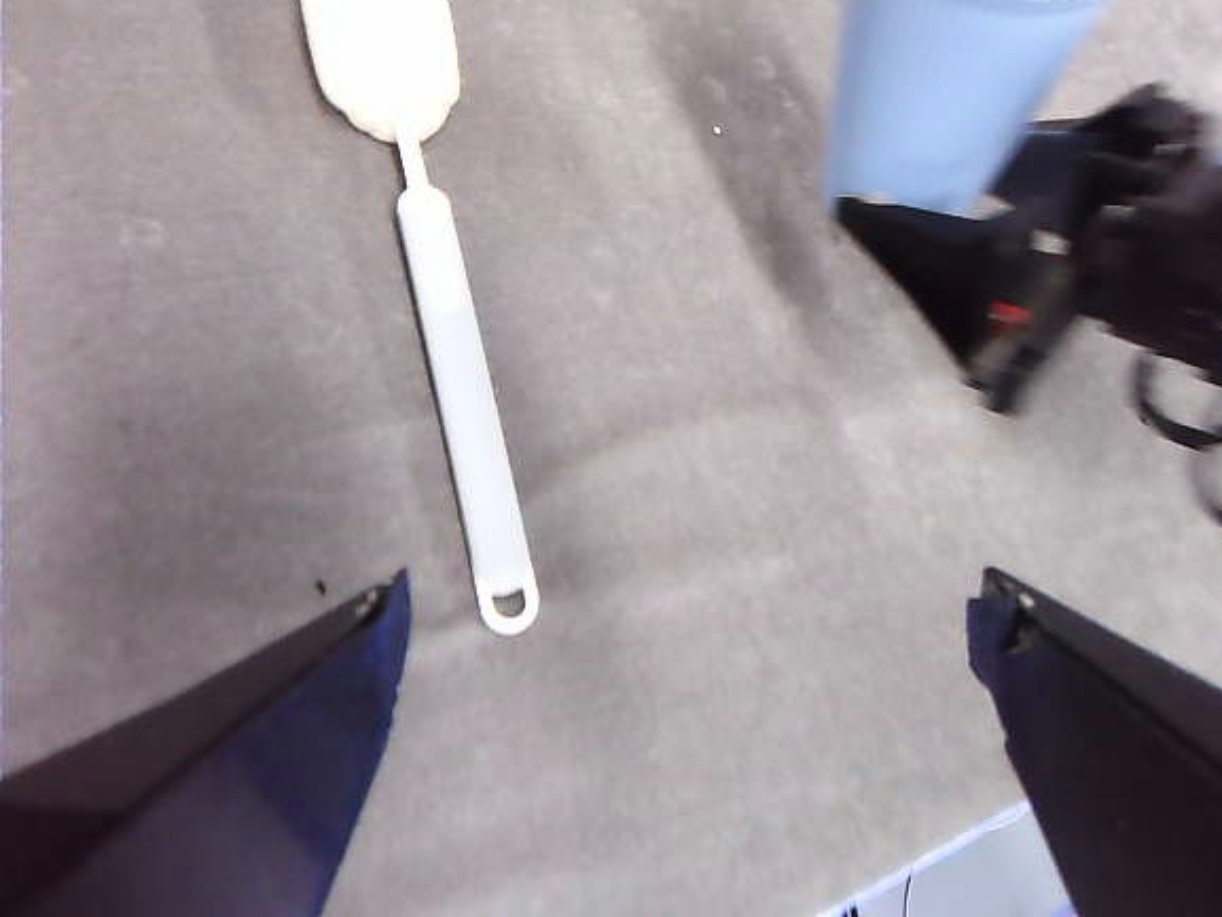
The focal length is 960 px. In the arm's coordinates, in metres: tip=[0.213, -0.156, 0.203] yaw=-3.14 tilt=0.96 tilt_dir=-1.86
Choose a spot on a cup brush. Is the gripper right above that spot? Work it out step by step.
Cup brush: pixel (447, 344)
Going straight down, the gripper lands at: (453, 814)
Gap right in the image ~ -0.024 m
Gap up in the image ~ 0.150 m
Image right, in the arm's axes = (cos(yaw), sin(yaw)) = (cos(-3.14), sin(-3.14)) = (-1.000, -0.002)
Image up, in the arm's axes = (-sin(yaw), cos(yaw)) = (0.002, -1.000)
Move = gap right * image right + gap up * image up = -0.024 * (-1.000, -0.002) + 0.150 * (0.002, -1.000) = (0.024, -0.150) m
New position = tip + move = (0.213, -0.156) + (0.024, -0.150) = (0.237, -0.306) m
Distance to move = sqrt(0.024**2 + (-0.150)**2) = 0.152 m
Lined up (within 0.02 m)? 0.152 >= 0.02, so no
